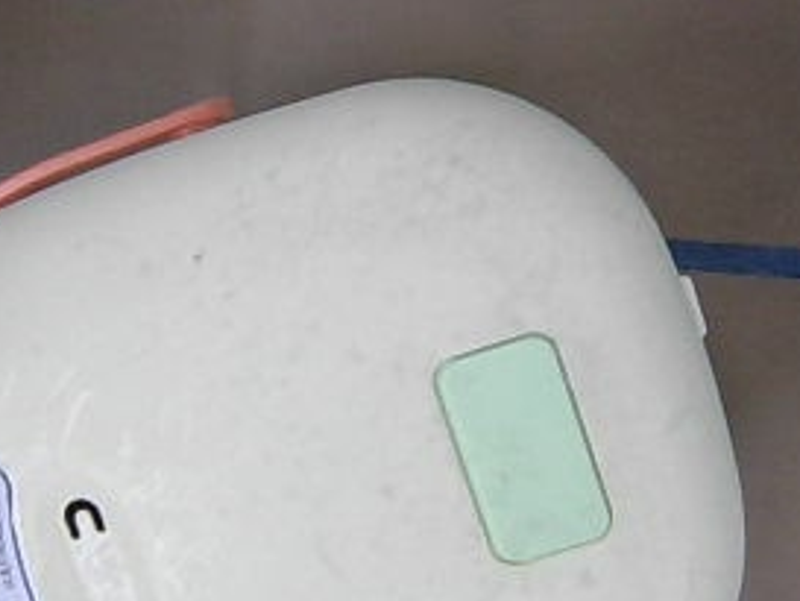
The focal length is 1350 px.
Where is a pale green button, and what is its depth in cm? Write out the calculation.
Location: (511, 406)
Endpoints: (489, 345), (557, 551)
Size in pixels = √((557 − 489)² + (551 − 345)²) = 217 px
Physical size ≈ 4.5 cm
Distance from the camera = focal length × physical size / size in pixels = 1350 × 4.5 / 217 = 28.0 cm
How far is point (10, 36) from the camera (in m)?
0.464
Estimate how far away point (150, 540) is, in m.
0.285
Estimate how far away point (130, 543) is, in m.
0.286
